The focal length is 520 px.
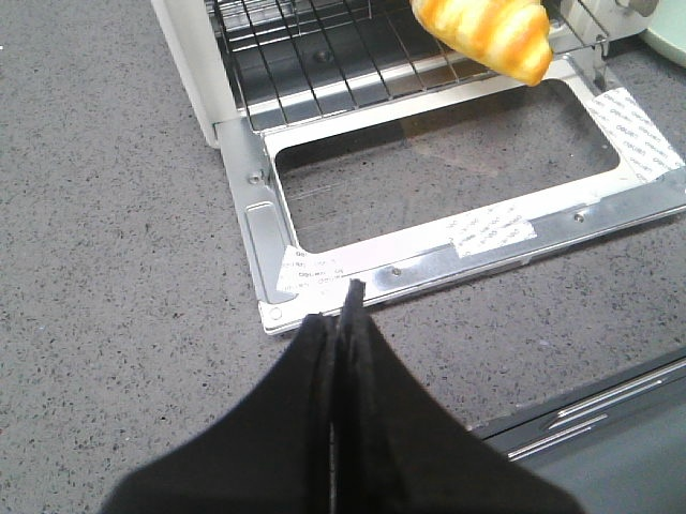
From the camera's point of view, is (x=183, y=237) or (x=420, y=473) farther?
(x=183, y=237)

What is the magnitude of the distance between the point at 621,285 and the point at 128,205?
1.128 ft

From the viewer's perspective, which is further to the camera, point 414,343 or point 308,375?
point 414,343

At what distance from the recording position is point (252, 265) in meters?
0.32

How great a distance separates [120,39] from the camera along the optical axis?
19.51 inches

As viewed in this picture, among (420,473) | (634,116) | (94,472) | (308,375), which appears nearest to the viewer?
(420,473)

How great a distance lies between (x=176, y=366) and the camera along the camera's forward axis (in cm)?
32.3

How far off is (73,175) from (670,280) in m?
0.43

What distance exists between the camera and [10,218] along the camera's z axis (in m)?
0.39

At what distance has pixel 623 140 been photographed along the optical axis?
0.35 m

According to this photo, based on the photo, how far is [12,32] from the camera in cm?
51.0

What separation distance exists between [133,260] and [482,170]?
258 mm

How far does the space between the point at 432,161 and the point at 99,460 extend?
0.955 ft

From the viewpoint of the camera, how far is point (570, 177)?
381mm

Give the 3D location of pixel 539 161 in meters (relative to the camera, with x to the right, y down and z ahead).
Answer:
(0.145, -0.053, 0.390)

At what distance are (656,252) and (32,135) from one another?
477 millimetres

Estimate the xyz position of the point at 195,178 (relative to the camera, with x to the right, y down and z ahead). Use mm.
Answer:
(-113, -42, 401)

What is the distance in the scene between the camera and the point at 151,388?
1.041 feet

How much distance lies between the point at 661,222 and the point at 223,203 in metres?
0.30

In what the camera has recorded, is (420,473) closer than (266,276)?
Yes

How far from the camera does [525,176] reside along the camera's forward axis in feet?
1.26

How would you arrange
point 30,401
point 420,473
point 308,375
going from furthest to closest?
point 30,401 → point 308,375 → point 420,473

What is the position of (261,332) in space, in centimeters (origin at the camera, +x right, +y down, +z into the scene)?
(-5.2, 6.3, 33.2)
